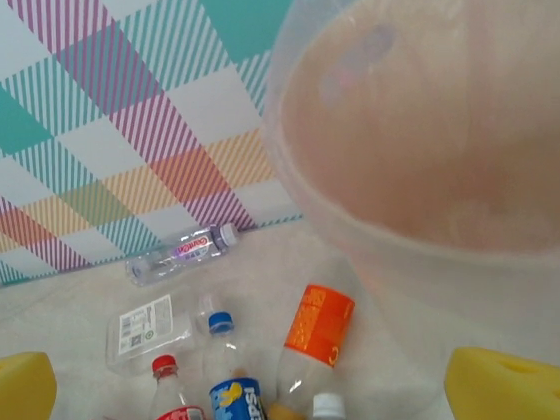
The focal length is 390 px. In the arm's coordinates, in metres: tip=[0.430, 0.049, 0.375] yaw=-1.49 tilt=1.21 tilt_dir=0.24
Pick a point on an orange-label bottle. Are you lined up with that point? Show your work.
Orange-label bottle: at (319, 328)
Where the gripper would land if lowered straight down: below the image
Gap right in the image: about -0.045 m
Gap up in the image: about 0.153 m
Image right, in the arm's axes = (cos(yaw), sin(yaw)) = (cos(-1.49), sin(-1.49)) = (0.081, -0.997)
Image up, in the arm's axes = (-sin(yaw), cos(yaw)) = (0.997, 0.081)
Move = gap right * image right + gap up * image up = -0.045 * (0.081, -0.997) + 0.153 * (0.997, 0.081) = (0.149, 0.057) m
New position = tip + move = (0.430, 0.049) + (0.149, 0.057) = (0.579, 0.106) m
Distance to move = sqrt(0.149^2 + 0.057^2) = 0.160 m
Lined up (within 0.02 m)? 0.160 >= 0.02, so no
